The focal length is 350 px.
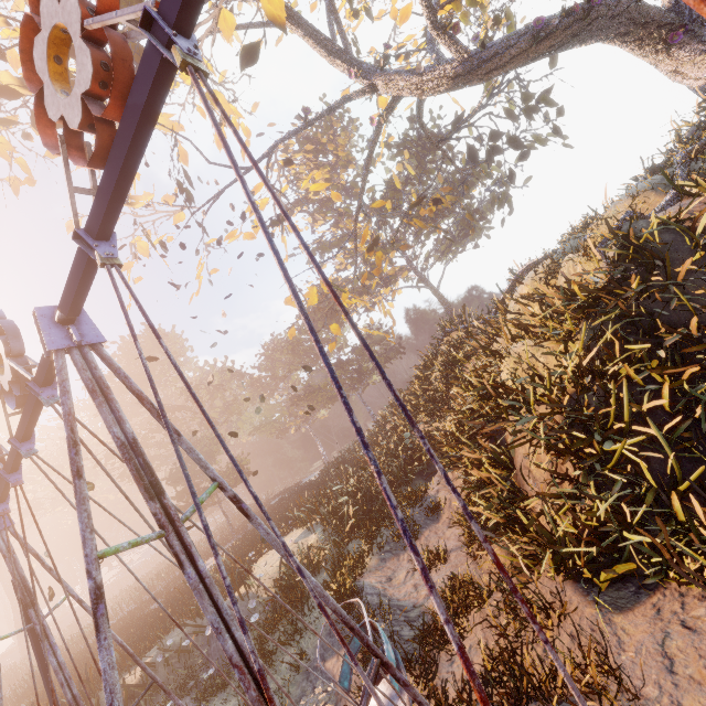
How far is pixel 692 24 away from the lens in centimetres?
1091

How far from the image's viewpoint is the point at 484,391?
1000 cm

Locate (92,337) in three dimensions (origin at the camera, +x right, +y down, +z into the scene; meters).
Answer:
(-2.28, -0.14, 3.09)

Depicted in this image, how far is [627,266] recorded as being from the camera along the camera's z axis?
5.89 m

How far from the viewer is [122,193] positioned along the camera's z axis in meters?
2.23

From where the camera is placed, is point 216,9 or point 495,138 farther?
point 495,138

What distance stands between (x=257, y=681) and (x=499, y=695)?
329cm

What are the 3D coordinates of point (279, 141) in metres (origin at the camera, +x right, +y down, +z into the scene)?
(-2.83, -8.15, 13.62)

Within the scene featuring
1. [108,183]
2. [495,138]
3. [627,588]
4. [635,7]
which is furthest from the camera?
[495,138]

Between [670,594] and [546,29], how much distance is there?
43.5 ft

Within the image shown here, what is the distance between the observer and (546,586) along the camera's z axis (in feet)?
17.2

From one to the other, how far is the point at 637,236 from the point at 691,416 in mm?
3057

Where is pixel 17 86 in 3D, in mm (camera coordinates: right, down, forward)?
(-12259, -9722, 12883)

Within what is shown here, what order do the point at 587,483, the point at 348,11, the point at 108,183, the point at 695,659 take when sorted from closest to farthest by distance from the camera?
1. the point at 108,183
2. the point at 695,659
3. the point at 587,483
4. the point at 348,11

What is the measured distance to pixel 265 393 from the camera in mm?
51531

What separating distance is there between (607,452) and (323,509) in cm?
1170

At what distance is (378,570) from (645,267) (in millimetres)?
9699

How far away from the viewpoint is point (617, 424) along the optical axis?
603 cm

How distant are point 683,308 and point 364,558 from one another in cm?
999

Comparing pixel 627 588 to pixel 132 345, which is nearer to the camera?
pixel 627 588

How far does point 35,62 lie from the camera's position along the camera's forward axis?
7.60ft

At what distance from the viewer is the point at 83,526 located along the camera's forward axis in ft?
7.84
